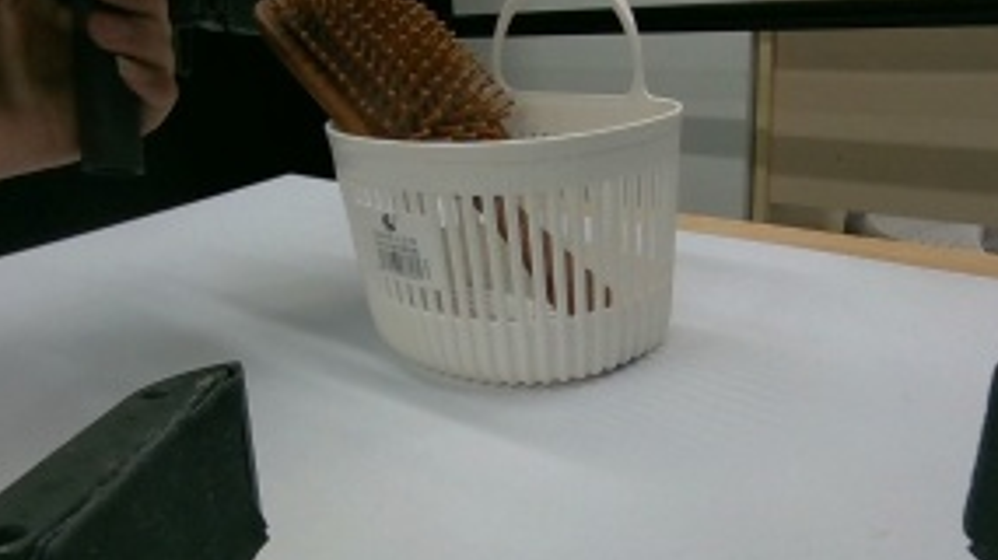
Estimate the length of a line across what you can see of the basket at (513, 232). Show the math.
Actual size ≈ 13.6 cm
Edge pixels: (352, 225), (678, 143)
Apparent size = √((678 − 352)² + (225 − 143)²) = 336 px
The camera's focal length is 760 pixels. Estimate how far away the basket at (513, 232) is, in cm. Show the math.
Depth = focal length × actual size / apparent size = 760 × 13.6 / 336 = 30.8 cm
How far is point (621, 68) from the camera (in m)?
1.559
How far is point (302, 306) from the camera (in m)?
0.415
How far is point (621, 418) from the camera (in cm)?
28.8
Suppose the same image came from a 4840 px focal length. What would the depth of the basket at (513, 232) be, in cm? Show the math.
Depth = focal length × actual size / apparent size = 4840 × 13.6 / 336 = 195.9 cm
